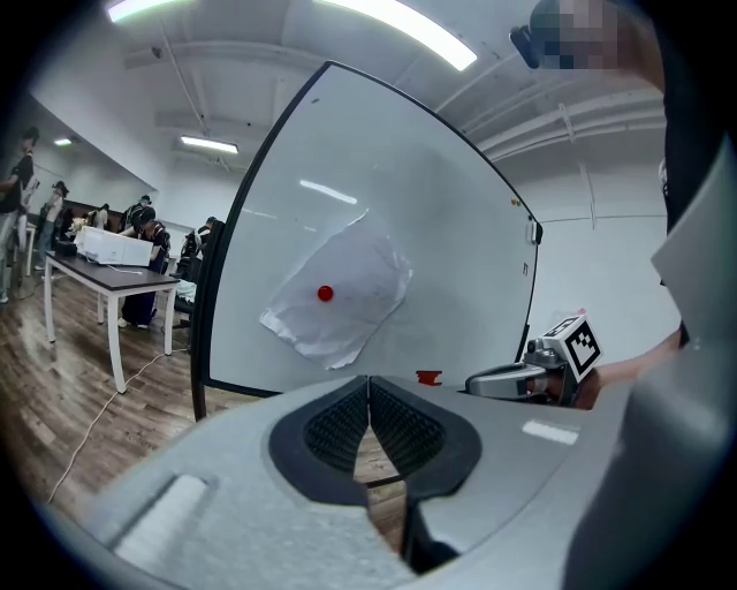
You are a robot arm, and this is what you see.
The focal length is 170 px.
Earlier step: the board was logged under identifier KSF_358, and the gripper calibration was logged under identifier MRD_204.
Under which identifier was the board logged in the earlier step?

The board was logged under identifier KSF_358.

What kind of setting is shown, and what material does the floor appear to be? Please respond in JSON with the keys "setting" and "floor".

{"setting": "indoor room", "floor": "wood-look planks"}

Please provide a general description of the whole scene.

A gripper is positioned in front of a large whiteboard, on which a creased white sheet is held by a round red object. To the left, several people stand near a dark-topped table with white legs, and to the right a person holds a device bearing a black-and-white square marker. The room has a white ceiling with bright linear lights.

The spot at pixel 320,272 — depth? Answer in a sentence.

The distance from the camera to the spot at pixel 320,272 is 13.1 in.

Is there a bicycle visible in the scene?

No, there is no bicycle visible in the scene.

